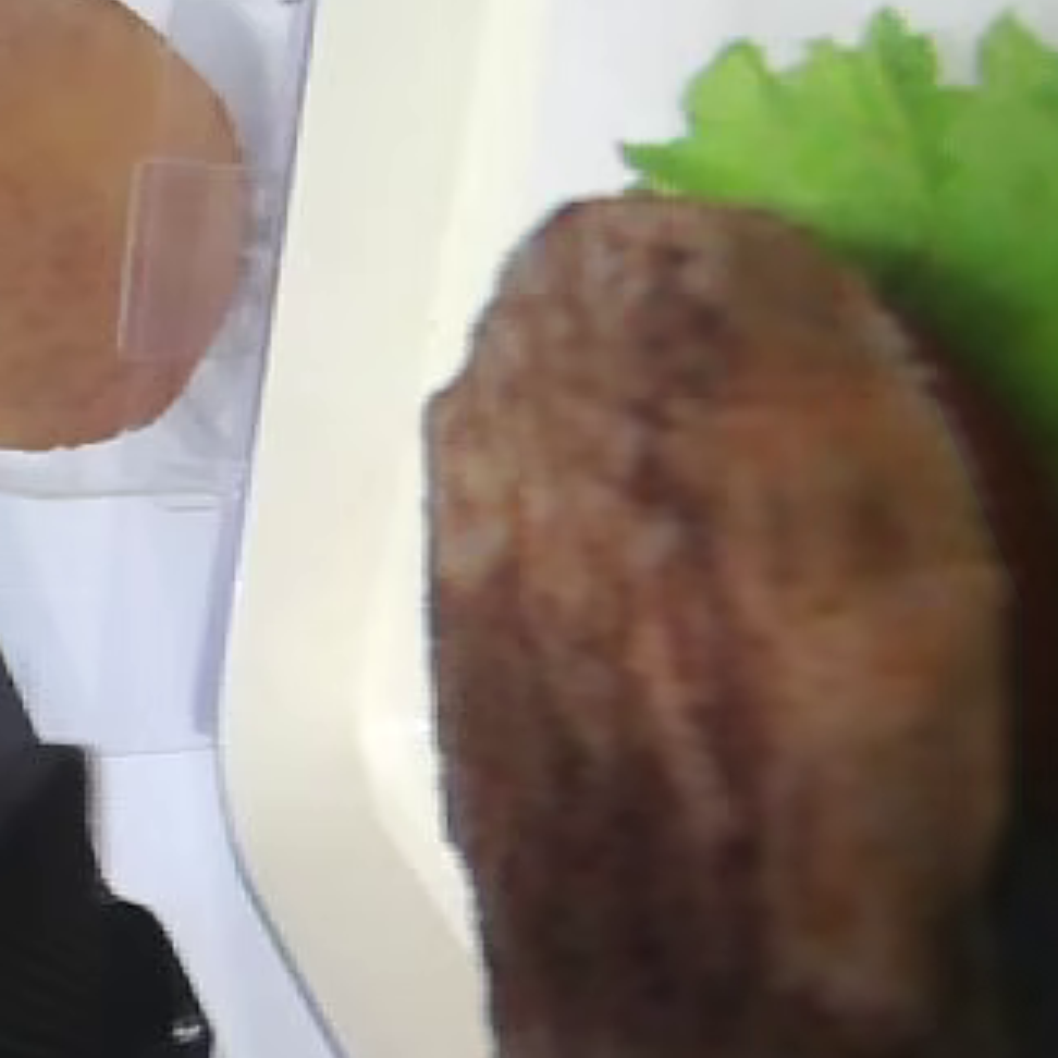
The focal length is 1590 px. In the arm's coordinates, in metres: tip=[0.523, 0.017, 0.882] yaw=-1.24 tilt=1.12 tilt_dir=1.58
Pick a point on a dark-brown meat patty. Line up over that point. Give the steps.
Dark-brown meat patty: at (733, 755)
Where the gripper would land: (545, 829)
Gap right in the picture ≈ 0.020 m
Gap up in the picture ≈ 0.010 m
Picture right, in the arm's axes = (cos(yaw), sin(yaw)) = (cos(-1.24), sin(-1.24)) = (0.325, -0.946)
Picture up, in the arm's axes = (-sin(yaw), cos(yaw)) = (0.946, 0.325)
Move = gap right × picture right + gap up × picture up = 0.020 × (0.325, -0.946) + 0.010 × (0.946, 0.325) = (0.016, -0.016) m
Target = tip + move = (0.523, 0.017) + (0.016, -0.016) = (0.539, 0.001) m
Distance to move = √(0.016² + (-0.016)²) = 0.023 m
Lined up before the move (within 0.02 m)? 0.023 ≥ 0.02, so no
